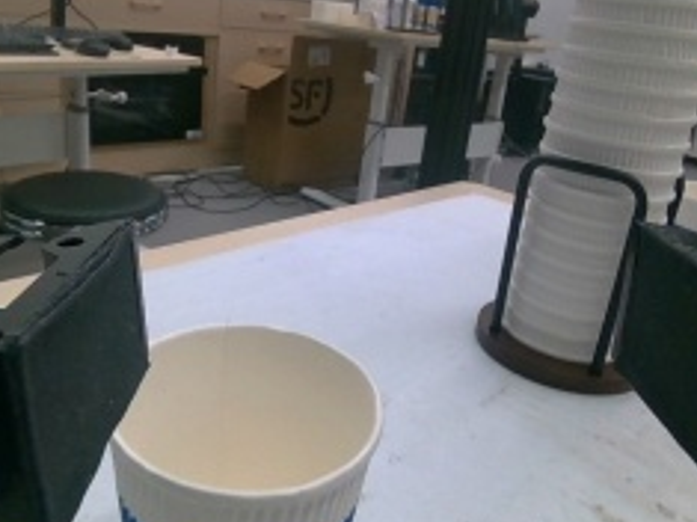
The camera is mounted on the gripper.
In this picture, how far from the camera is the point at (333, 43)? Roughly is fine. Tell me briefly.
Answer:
The point at (333, 43) is at a depth of 8 ft.
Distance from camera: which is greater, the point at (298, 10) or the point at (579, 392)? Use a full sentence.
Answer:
For the point at (298, 10) versus the point at (579, 392), the deeper object is the point at (298, 10).
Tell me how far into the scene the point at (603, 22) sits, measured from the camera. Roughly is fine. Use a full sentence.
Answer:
The camera is separated from the point at (603, 22) by 1 ft.
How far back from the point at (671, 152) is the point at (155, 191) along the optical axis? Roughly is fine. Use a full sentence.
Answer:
Behind the point at (671, 152), at a greater camera distance, sits the point at (155, 191), by 3 ft.
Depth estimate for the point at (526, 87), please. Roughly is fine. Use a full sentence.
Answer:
The distance between the lens and the point at (526, 87) is 13 ft.
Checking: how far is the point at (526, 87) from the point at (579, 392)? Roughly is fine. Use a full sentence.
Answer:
The point at (526, 87) and the point at (579, 392) sit about 13 ft from each other.
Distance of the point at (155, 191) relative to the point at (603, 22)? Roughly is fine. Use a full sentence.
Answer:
The actual distance between the point at (603, 22) and the point at (155, 191) is close to 4 ft.
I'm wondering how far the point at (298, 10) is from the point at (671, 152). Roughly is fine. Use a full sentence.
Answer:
As the crow flies, the point at (671, 152) to the point at (298, 10) is 9 ft.
